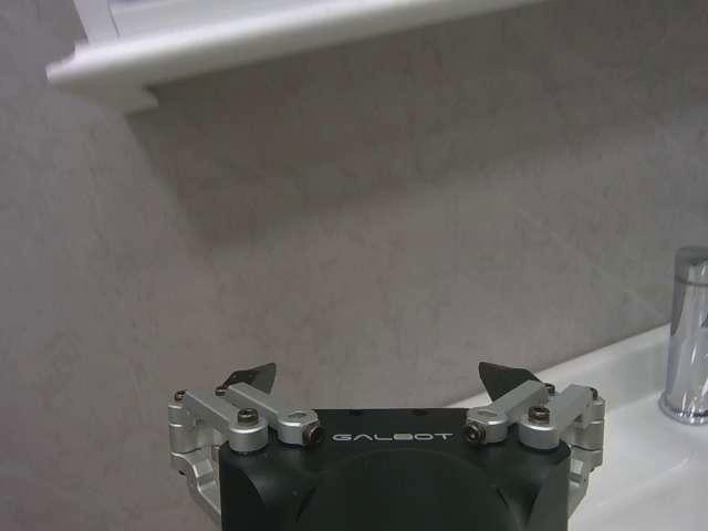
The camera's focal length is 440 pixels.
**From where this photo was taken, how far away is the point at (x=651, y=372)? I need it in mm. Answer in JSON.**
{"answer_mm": 512}

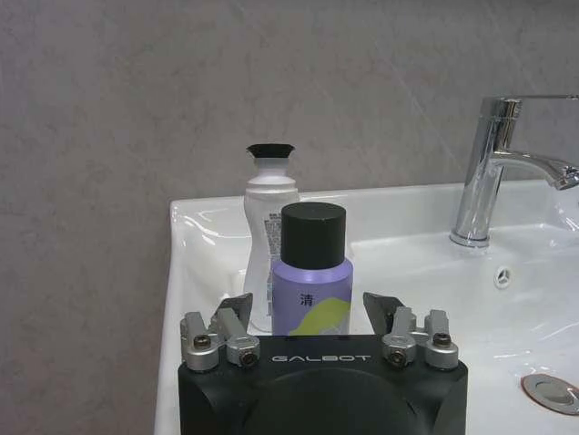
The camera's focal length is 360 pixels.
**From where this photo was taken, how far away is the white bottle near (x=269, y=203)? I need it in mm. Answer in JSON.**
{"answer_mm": 261}

